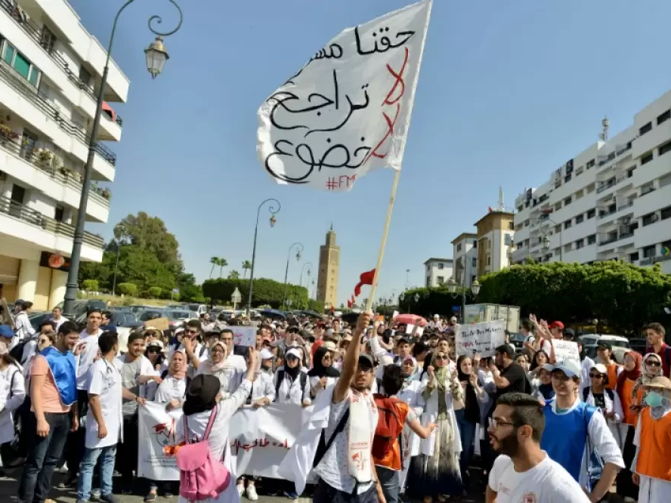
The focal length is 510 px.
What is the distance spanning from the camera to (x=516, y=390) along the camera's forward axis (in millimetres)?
6451

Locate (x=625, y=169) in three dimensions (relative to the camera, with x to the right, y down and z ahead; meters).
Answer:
(27.67, -7.83, 48.46)

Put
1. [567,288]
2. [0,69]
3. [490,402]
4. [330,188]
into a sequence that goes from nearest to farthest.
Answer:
[330,188] < [490,402] < [0,69] < [567,288]

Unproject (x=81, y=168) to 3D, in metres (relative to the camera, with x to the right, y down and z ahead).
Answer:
(-14.45, -4.75, 29.38)

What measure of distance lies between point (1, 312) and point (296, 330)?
5736mm

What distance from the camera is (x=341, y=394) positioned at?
3.61 meters

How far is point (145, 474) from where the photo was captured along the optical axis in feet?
19.8

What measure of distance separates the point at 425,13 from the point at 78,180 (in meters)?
26.8

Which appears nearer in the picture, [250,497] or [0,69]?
[250,497]

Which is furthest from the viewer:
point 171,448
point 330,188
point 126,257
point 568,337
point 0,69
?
point 126,257

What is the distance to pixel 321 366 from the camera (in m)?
6.20

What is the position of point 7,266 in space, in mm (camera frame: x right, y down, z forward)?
(-15487, 730, 24447)

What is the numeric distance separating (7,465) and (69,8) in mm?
25346

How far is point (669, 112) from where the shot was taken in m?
41.4

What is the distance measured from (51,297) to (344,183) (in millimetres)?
27503

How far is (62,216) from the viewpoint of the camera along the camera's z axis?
2762 centimetres

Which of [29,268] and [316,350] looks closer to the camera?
[316,350]

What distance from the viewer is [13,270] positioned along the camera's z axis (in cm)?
2496

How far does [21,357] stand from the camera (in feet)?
25.2

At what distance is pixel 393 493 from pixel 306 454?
737 millimetres

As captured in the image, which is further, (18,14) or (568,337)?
(18,14)

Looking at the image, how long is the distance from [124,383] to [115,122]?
27.8m

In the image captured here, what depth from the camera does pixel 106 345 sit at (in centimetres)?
532
